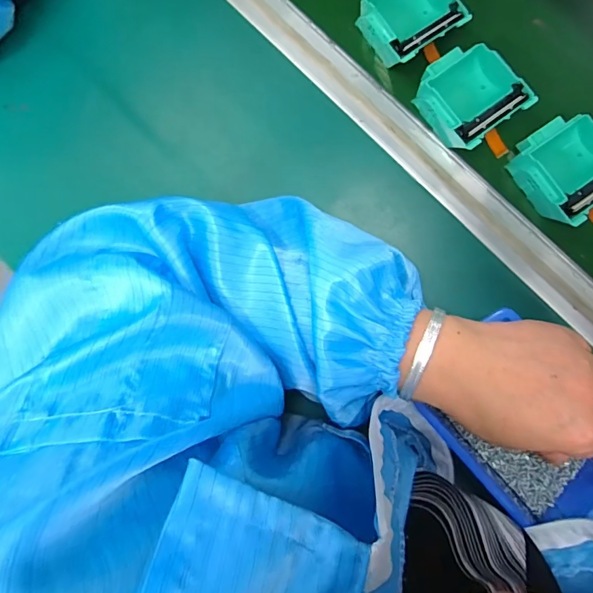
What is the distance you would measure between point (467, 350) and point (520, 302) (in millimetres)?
119

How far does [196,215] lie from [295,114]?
0.150 meters

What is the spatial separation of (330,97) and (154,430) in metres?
0.289

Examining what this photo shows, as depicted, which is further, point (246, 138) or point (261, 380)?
point (246, 138)

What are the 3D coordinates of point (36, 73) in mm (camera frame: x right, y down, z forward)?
(-234, -206, 416)

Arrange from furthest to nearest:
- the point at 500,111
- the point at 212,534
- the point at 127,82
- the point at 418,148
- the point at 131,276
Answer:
1. the point at 127,82
2. the point at 418,148
3. the point at 500,111
4. the point at 131,276
5. the point at 212,534

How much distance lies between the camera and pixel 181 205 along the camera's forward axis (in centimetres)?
28.1

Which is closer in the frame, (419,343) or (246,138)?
(419,343)

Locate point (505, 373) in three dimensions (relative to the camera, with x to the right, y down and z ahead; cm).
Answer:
(12.8, 4.6, 25.7)

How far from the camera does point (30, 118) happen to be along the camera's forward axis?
1.356 ft

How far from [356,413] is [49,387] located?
16.4 centimetres

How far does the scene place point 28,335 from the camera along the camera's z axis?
27.8 centimetres

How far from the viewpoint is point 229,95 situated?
378 mm

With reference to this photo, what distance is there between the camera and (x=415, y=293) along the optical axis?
0.324 metres

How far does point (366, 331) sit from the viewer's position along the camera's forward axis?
0.267 metres

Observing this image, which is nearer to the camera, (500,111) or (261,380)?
(261,380)

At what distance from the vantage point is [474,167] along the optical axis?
0.349m

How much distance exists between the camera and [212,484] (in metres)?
0.178

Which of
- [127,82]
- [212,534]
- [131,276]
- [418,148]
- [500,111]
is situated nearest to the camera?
[212,534]

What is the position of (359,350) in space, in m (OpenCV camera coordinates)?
(0.039, 0.031, 0.267)

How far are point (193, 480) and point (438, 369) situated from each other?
0.151 m

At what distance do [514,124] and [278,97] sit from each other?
0.693ft

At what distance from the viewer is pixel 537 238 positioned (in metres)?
0.339
